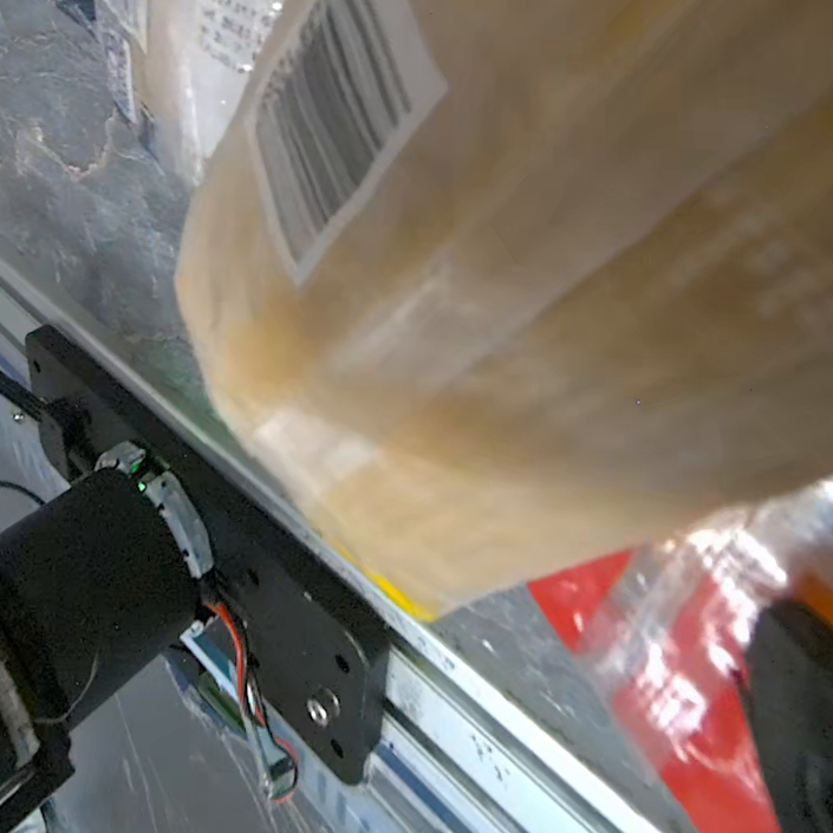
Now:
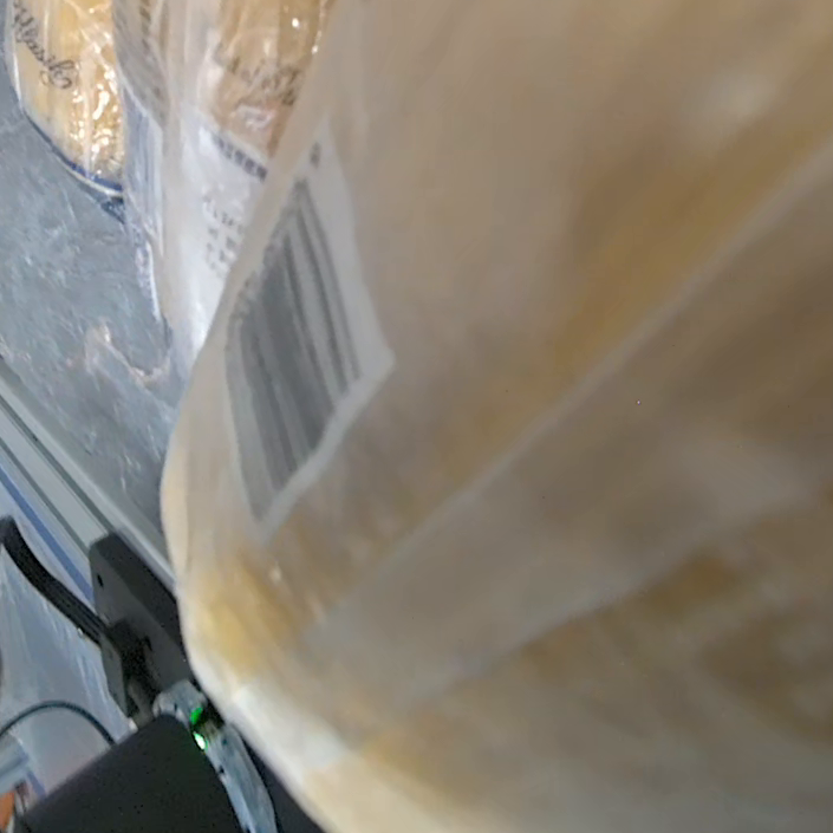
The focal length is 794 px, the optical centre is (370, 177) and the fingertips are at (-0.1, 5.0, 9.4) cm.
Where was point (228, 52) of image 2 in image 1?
out of view
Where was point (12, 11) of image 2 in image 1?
out of view
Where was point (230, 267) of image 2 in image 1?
[246, 47]
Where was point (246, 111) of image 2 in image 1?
out of view
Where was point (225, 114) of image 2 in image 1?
out of view
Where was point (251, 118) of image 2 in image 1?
out of view
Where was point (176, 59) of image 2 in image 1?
out of view
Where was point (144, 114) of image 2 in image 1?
out of view
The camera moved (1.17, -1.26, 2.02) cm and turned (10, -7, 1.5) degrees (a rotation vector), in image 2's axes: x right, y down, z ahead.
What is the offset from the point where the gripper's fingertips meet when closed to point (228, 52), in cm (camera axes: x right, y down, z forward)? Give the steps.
Same point in image 1: out of view, so can't triangulate
Depth ≈ 12.0 cm
Right of the camera = (x - centre x) × depth / focal length = (228 - 370) × 12.0 / 794 = -2.1 cm
Down from the camera = (y - centre y) × depth / focal length = (52 - 177) × 12.0 / 794 = -1.9 cm
Offset = (right, down, depth) - fingertips = (-2.1, -1.9, 12.0) - (-0.1, 5.0, 9.4) = (-2.0, -6.9, 2.6) cm
Would closing now pinch that exact spot? no
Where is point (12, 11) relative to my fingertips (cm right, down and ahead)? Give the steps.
Same point in image 1: out of view, so can't triangulate
Depth ≈ 19.7 cm
Right of the camera ≈ -8.9 cm
Down from the camera ≈ -3.9 cm
Offset = (right, down, depth) - fingertips = (-8.9, -3.9, 19.7) - (-0.1, 5.0, 9.4) = (-8.8, -8.9, 10.3) cm
Would closing now pinch that exact spot? no
